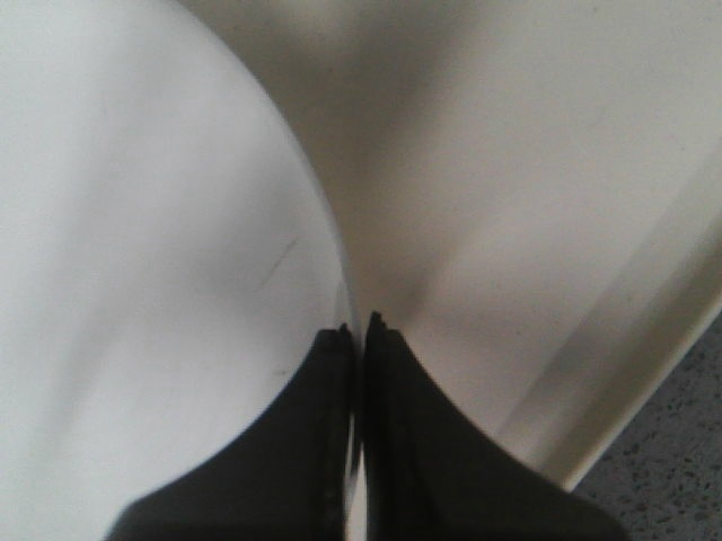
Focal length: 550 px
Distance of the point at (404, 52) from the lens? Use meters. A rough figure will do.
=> approx. 0.14 meters
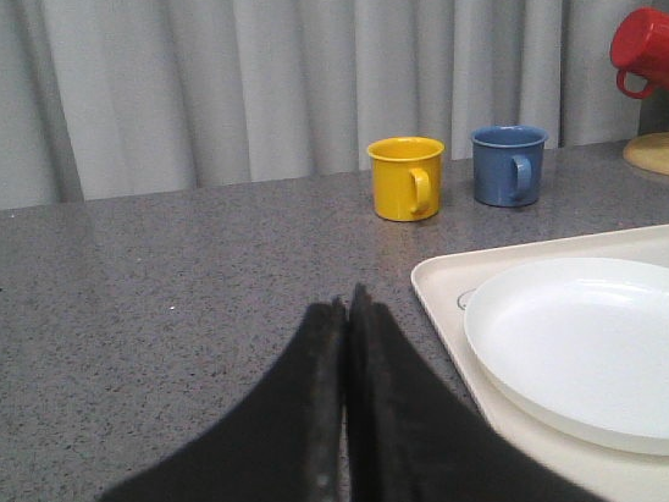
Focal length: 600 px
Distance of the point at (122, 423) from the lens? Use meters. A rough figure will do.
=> approx. 0.37 meters
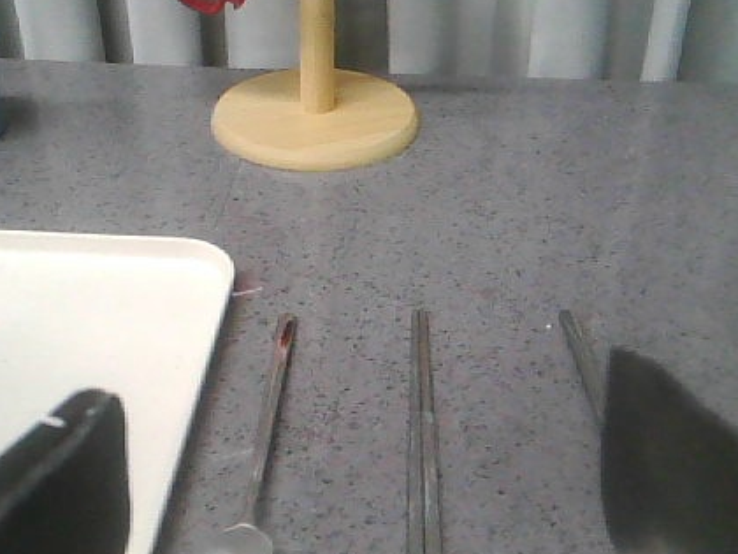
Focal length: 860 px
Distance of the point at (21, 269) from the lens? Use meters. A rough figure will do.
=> approx. 0.47 meters
